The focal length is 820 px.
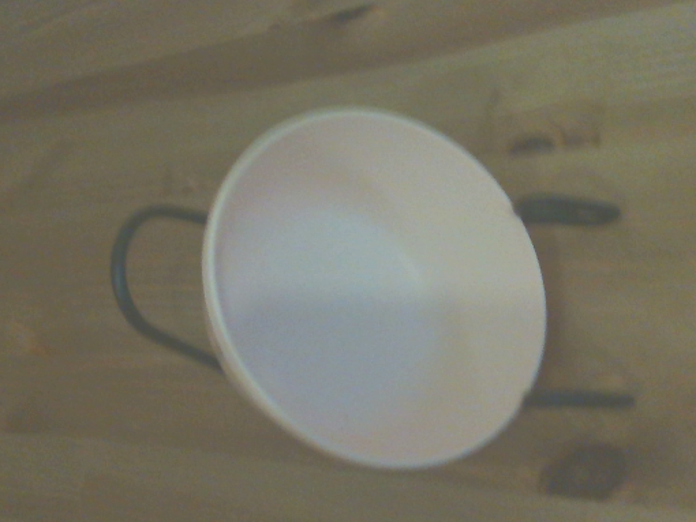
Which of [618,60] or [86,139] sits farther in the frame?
[86,139]

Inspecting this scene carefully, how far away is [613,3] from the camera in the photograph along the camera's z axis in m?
0.333

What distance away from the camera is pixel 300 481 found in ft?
1.140

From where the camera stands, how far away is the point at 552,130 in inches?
13.04

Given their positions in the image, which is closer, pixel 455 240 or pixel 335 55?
pixel 455 240

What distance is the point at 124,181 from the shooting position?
47.7 cm

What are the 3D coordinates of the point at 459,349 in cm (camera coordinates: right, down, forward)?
(4.1, 3.3, 30.3)

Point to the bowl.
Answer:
[375, 285]

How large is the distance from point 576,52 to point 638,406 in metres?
0.143

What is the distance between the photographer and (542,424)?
299 mm

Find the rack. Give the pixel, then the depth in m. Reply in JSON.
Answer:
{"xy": [137, 290], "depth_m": 0.442}

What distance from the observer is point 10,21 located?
24.00 inches

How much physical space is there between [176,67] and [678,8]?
0.914ft

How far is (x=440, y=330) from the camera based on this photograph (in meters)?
0.308

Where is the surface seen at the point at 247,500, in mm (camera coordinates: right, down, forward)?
(-44, 105, 360)

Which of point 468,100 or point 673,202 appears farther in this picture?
point 468,100

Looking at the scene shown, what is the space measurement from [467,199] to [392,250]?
34 millimetres

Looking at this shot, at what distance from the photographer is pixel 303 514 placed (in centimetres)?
34.2

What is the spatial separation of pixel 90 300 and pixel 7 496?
116 millimetres
